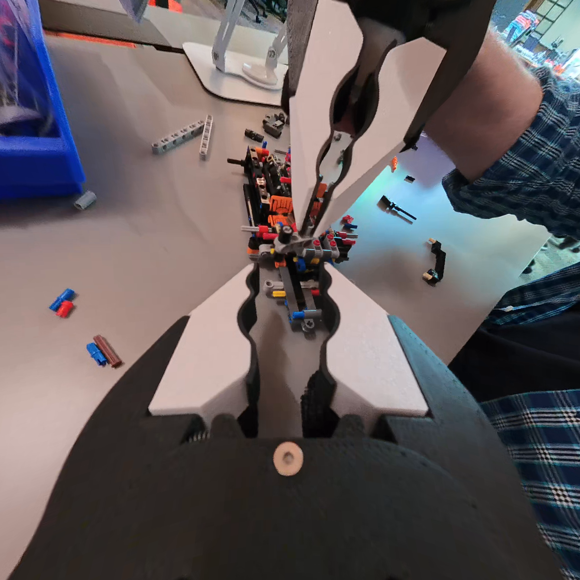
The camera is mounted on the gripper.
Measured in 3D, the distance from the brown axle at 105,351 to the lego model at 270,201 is 17.3 centimetres.
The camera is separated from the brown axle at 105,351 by 14.9 centimetres.
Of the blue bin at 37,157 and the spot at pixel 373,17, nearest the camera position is the spot at pixel 373,17.
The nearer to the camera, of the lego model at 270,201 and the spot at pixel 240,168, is the lego model at 270,201.
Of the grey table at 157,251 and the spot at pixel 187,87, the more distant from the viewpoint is the spot at pixel 187,87.
